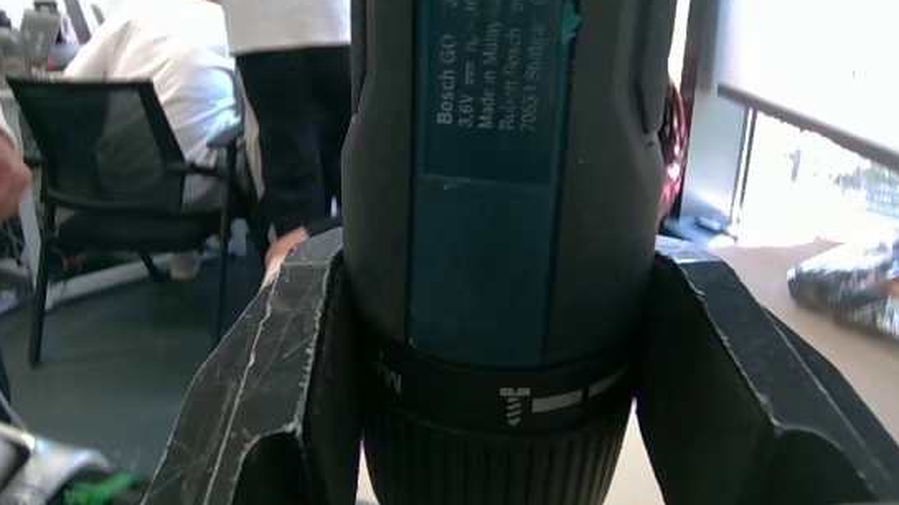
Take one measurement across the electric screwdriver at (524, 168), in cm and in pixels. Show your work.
Actual size ≈ 3.4 cm
Edge pixels: (343, 165), (662, 171)
Size in pixels = √((662 - 343)² + (171 - 165)²) = 319 px
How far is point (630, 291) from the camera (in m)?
0.073
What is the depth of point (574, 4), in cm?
6.0
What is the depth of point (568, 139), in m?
0.063
